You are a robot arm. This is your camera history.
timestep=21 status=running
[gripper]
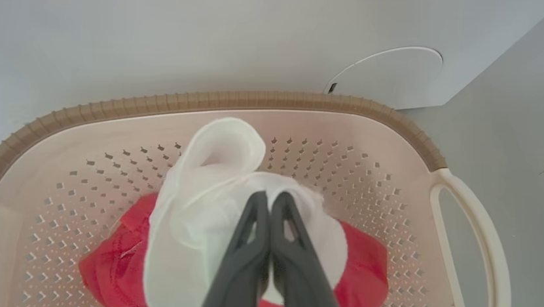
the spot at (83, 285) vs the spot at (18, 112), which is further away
The spot at (18, 112).
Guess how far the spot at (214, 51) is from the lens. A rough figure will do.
24 centimetres.
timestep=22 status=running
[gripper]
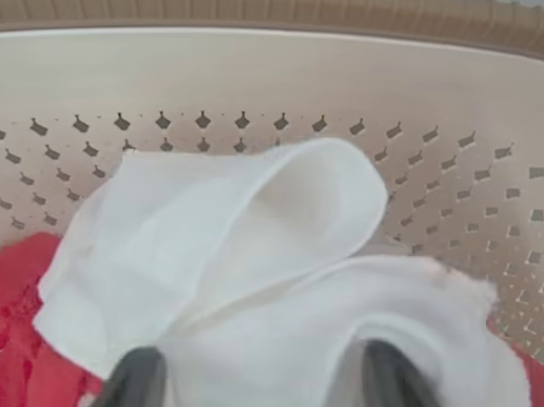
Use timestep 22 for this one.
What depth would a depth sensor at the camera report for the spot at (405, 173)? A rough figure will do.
20 centimetres.
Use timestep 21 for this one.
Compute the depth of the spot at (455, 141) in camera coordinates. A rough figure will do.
41 centimetres.
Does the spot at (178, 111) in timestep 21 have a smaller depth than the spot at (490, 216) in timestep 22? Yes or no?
No.
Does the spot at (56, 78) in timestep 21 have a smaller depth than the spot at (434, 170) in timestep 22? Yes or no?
No.
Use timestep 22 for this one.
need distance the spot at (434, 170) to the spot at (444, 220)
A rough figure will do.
2 centimetres.
